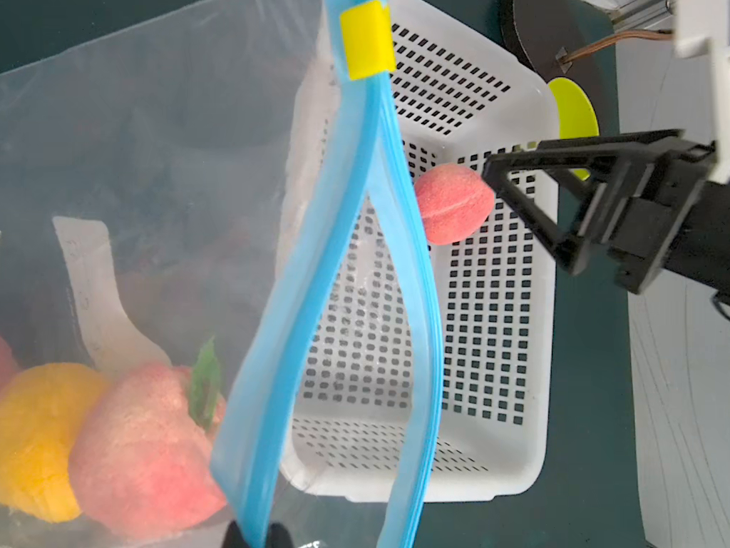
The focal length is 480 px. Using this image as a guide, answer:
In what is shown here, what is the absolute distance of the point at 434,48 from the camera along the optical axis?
39.9cm

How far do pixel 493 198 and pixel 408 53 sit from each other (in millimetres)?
144

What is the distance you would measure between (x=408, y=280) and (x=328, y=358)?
31.2 cm

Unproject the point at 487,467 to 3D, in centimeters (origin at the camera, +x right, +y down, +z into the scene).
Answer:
(9.6, 15.1, 42.4)

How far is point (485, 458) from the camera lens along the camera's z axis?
44.4 centimetres

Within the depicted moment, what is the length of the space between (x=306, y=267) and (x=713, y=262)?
0.239 m

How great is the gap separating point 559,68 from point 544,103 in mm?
230

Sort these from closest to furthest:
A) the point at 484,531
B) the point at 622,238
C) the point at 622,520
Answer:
the point at 622,238, the point at 484,531, the point at 622,520

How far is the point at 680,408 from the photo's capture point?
29.38 inches

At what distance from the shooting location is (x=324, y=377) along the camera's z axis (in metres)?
0.423

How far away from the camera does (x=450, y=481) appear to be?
1.203 feet

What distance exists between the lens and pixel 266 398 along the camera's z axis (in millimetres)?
91

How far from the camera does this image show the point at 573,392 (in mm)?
663

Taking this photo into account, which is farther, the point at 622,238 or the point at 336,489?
the point at 336,489

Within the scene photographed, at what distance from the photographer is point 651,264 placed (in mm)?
261

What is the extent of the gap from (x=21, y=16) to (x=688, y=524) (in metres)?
0.936

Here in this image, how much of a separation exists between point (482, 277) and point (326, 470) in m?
0.259

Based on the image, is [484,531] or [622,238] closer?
[622,238]

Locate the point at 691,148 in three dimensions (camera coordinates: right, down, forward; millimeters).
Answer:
(150, -56, 267)

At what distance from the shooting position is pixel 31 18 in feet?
0.987

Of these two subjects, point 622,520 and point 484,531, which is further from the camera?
point 622,520

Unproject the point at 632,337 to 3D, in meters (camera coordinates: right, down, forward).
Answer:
(0.367, 0.086, 0.776)

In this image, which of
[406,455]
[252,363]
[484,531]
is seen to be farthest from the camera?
[484,531]
